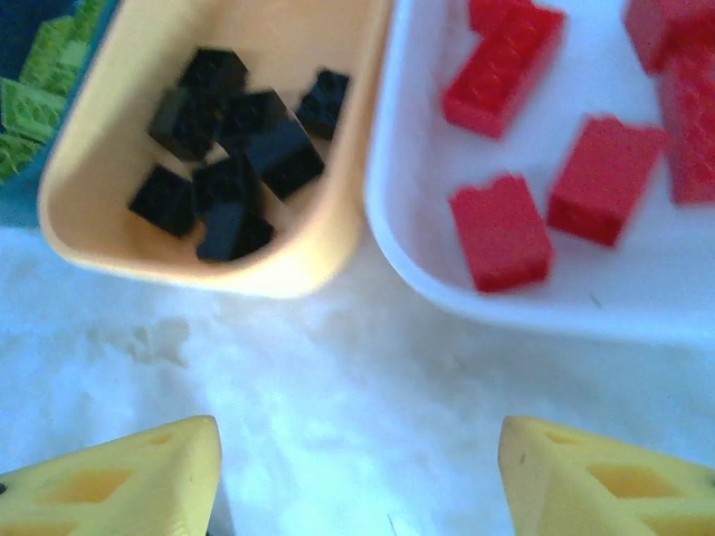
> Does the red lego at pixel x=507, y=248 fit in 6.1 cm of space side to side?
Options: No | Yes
Yes
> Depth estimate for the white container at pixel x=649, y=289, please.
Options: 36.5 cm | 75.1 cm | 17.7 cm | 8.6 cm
17.7 cm
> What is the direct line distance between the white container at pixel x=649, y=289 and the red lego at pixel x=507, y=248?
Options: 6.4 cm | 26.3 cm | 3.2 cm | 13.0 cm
6.4 cm
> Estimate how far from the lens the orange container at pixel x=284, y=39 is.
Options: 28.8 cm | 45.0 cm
28.8 cm
